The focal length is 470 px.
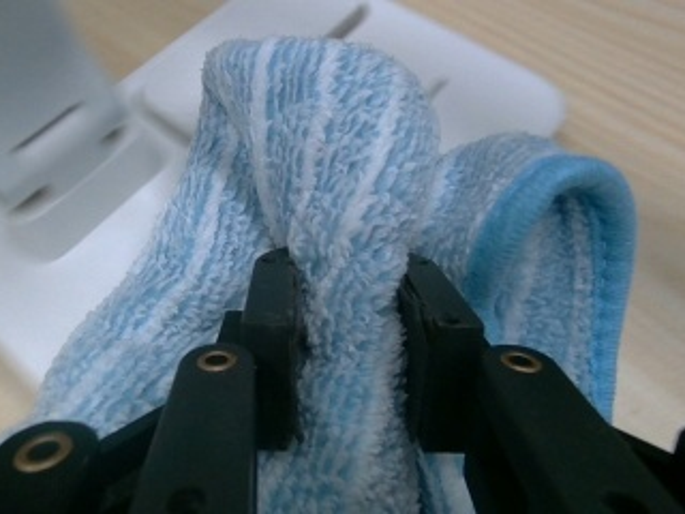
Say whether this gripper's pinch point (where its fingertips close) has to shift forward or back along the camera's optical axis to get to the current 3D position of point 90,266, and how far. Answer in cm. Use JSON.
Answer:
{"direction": "forward", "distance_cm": 2.3}

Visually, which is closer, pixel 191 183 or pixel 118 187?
pixel 191 183

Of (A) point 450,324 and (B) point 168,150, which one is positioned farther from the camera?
(B) point 168,150

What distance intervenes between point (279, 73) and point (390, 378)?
0.197ft

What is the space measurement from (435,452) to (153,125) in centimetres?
14.5

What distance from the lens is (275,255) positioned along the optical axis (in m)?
0.09

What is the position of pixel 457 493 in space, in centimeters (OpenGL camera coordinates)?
(1.8, -3.9, -7.8)

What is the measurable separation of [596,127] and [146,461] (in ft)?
0.59

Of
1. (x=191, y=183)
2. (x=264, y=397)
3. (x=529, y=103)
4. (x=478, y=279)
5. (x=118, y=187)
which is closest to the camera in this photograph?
(x=264, y=397)

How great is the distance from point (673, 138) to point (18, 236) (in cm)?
22.4

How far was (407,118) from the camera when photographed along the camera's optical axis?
90 mm

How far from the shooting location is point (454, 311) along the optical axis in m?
0.07

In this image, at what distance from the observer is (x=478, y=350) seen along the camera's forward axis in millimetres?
71

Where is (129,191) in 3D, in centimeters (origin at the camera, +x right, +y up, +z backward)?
(-7.0, 2.1, -14.6)

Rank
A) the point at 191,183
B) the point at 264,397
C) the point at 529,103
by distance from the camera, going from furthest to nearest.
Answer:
the point at 529,103
the point at 191,183
the point at 264,397

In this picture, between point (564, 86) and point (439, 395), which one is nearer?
point (439, 395)

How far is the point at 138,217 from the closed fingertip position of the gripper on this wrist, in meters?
0.07

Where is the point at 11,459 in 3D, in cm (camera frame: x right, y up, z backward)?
(-3.8, -2.3, -5.0)

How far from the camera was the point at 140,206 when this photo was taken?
0.482 ft

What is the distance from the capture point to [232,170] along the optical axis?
0.345 feet

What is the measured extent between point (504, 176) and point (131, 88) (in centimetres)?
14.7

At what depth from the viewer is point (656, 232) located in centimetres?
15.3

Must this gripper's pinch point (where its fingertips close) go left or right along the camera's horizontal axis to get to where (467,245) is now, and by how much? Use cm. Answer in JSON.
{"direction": "right", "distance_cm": 2.5}

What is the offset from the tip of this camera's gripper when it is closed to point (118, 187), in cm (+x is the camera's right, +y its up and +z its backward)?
(-6.9, 2.9, -2.9)

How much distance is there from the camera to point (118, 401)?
83 mm

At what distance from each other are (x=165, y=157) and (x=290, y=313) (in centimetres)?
10.9

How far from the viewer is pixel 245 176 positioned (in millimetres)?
102
